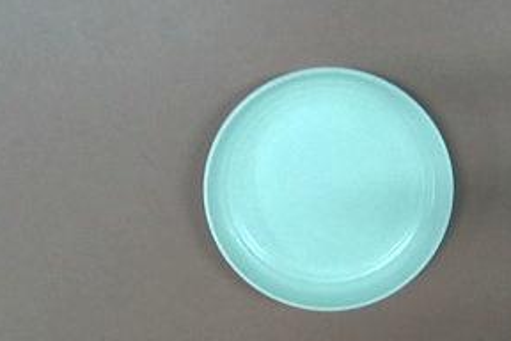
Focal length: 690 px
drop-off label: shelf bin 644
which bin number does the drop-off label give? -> bin 644
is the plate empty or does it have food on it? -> the plate is empty.
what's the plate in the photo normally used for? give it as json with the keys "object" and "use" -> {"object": "plate", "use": "serving and eating food"}
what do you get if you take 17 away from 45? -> 28
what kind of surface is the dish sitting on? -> it's on a plain, brownish-grey surface.
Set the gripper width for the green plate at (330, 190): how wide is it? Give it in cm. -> 20.1 cm
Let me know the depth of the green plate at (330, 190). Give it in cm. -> 56.5 cm
